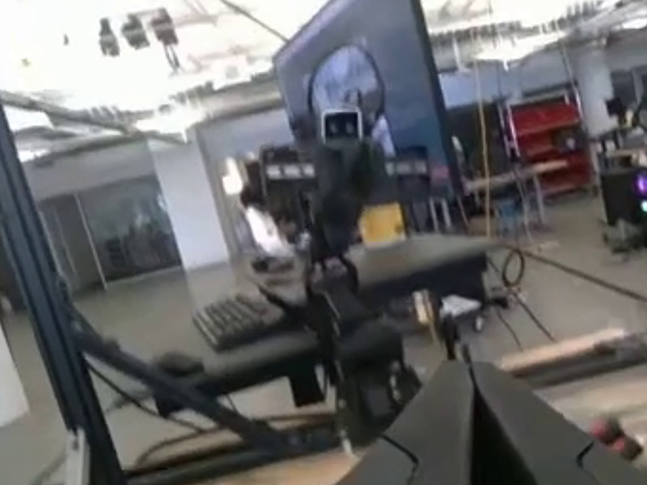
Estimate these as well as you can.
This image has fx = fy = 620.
From where the picture was taken, the spot at (537, 415) is about 0.08 m away.
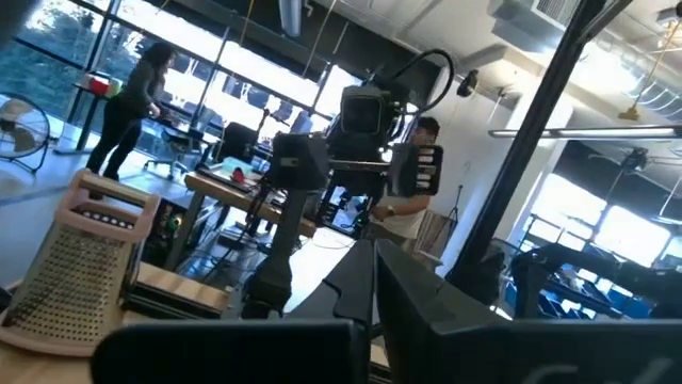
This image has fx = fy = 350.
From where the picture was taken, the spot at (17, 64) is about 3.83 m away.
